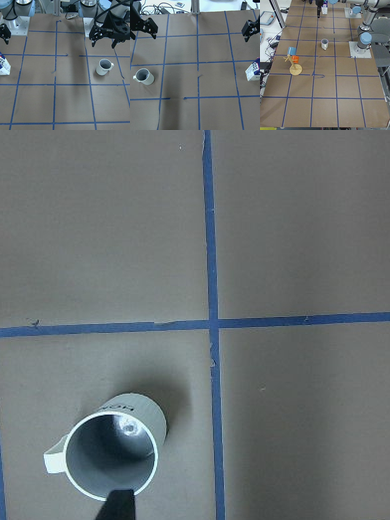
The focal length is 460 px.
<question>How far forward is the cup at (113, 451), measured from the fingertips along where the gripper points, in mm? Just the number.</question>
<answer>331</answer>
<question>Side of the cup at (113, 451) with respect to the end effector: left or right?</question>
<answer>left</answer>
